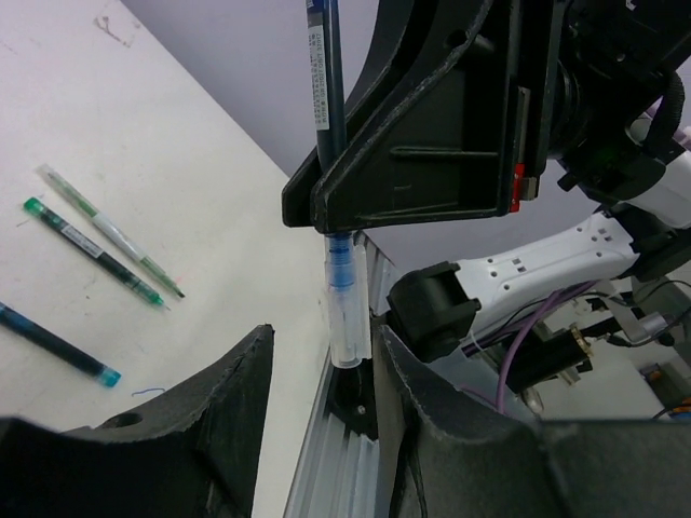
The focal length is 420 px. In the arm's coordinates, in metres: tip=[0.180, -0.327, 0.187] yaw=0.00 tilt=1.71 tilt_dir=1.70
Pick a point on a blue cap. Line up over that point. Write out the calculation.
Blue cap: pixel (109, 377)
Where the gripper would land: (96, 502)
Error right in the image ≈ -0.026 m, after correcting for the viewing angle (in raw pixels, the point is right of the landing spot)
Error up in the image ≈ 0.066 m
Image right, in the arm's axes = (cos(yaw), sin(yaw)) = (cos(0.00), sin(0.00)) = (1.000, 0.000)
Image up, in the arm's axes = (-sin(yaw), cos(yaw)) = (0.000, 1.000)
Move = error right * image right + error up * image up = -0.026 * (1.000, 0.000) + 0.066 * (0.000, 1.000) = (-0.026, 0.066) m
Target = tip + move = (0.180, -0.327) + (-0.026, 0.066) = (0.154, -0.261) m
Distance to move = sqrt((-0.026)^2 + 0.066^2) = 0.071 m
Lined up to begin with (within 0.02 m)? 0.071 >= 0.02, so no
